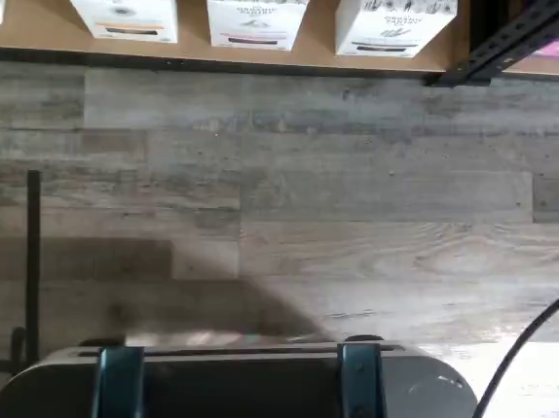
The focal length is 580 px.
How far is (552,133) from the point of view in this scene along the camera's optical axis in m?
0.987

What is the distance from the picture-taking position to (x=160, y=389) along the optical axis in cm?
56.6

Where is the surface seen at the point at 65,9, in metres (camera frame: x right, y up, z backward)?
(-0.309, 0.289, -0.856)

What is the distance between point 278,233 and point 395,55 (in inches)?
12.88

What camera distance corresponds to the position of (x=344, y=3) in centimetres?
81.0

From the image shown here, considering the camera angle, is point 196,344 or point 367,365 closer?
point 367,365

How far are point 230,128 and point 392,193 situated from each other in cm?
28.5

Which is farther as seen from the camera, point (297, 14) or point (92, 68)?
point (92, 68)

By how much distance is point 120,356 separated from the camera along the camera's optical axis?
53.4 cm

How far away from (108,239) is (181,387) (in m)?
0.407

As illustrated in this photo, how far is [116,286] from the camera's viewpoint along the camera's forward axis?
0.912m

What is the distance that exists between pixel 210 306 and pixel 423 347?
348mm

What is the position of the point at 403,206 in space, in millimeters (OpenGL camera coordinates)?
(203, 4, -958)

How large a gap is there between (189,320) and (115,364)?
1.273 ft

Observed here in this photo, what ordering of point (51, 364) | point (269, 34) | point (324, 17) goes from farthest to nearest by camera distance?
point (324, 17) → point (269, 34) → point (51, 364)

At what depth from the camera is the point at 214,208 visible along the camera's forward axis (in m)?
0.930

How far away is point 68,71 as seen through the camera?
923 millimetres

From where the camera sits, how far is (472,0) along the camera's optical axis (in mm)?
892

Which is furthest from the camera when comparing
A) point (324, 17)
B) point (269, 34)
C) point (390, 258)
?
point (390, 258)

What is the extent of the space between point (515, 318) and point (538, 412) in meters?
0.157

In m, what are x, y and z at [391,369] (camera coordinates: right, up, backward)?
(0.115, -0.165, -0.601)

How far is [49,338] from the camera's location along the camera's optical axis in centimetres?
90.1

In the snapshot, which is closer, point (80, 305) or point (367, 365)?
point (367, 365)
